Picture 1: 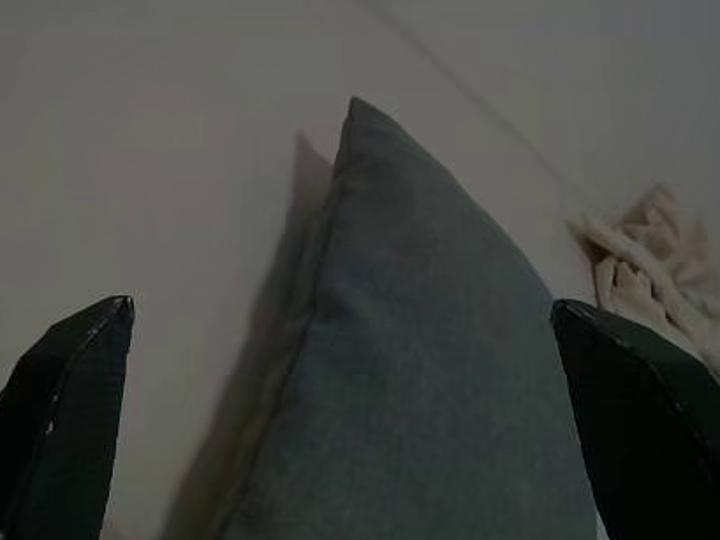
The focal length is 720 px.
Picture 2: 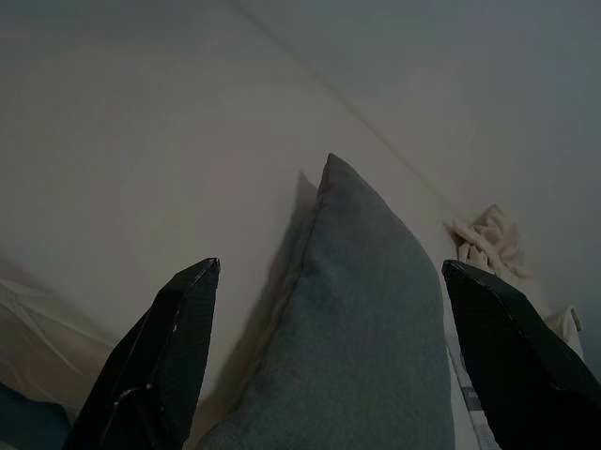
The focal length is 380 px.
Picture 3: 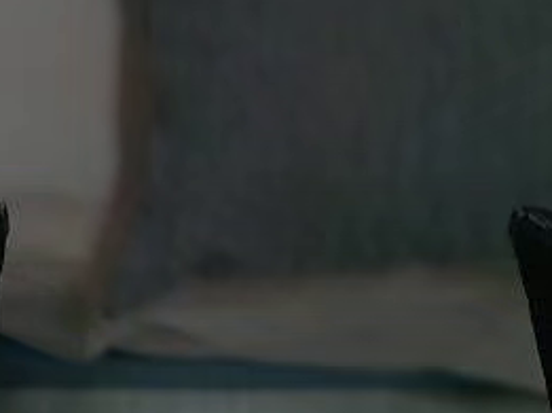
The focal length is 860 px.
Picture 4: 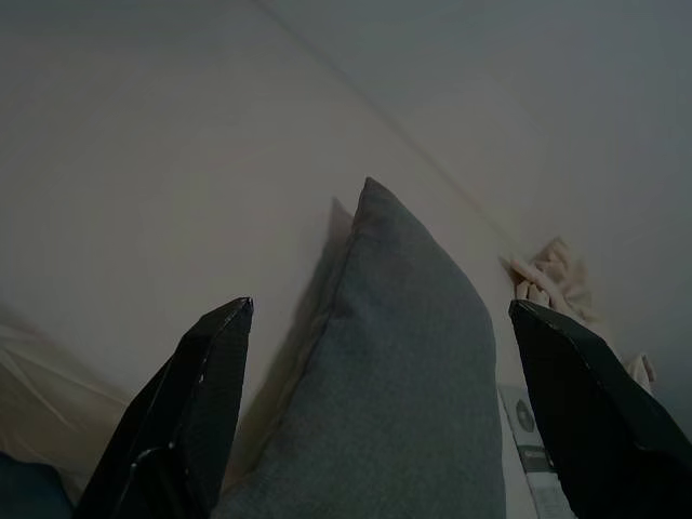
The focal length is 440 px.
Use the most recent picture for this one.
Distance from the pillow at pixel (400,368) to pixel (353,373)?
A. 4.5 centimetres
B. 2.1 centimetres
A.
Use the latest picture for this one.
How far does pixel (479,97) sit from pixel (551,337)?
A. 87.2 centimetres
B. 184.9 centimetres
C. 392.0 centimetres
A.
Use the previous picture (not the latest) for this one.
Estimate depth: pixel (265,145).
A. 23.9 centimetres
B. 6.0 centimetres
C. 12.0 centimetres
A.
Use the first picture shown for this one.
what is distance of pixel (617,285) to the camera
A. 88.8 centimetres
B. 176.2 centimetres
A.
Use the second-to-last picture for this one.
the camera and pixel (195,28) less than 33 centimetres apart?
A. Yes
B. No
A.
